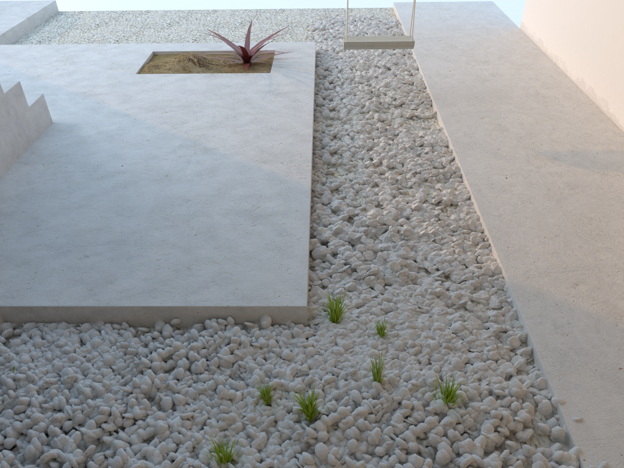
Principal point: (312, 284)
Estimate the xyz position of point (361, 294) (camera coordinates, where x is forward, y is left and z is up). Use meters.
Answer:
(2.24, -0.20, -0.04)

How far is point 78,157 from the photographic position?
302 centimetres

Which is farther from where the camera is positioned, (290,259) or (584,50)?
(584,50)

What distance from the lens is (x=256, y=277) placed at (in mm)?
2181

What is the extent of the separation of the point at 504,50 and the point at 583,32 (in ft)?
2.66

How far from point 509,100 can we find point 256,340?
2.74 metres

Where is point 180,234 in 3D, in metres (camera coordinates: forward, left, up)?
(2.42, 0.59, 0.22)

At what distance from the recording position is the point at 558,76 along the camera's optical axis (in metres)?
4.06

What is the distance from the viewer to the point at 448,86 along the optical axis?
12.9ft

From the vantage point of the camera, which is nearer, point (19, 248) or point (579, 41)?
point (19, 248)

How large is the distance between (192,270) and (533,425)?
1405mm

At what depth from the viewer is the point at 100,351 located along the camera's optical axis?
1.98 m

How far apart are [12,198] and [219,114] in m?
1.35

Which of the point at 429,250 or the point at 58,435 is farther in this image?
the point at 429,250

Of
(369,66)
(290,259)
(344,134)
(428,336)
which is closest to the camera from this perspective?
(428,336)

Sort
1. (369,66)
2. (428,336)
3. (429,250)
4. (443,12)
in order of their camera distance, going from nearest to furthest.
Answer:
(428,336)
(429,250)
(369,66)
(443,12)

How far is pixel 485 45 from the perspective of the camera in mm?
4668

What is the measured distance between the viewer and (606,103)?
3.51m

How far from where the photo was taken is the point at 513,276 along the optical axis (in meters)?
2.26

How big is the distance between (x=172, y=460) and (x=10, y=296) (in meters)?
1.00

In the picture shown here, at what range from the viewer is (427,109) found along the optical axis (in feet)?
12.3

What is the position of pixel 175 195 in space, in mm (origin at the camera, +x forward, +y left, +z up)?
(2684, 683, 444)

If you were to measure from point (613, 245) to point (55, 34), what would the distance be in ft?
17.5
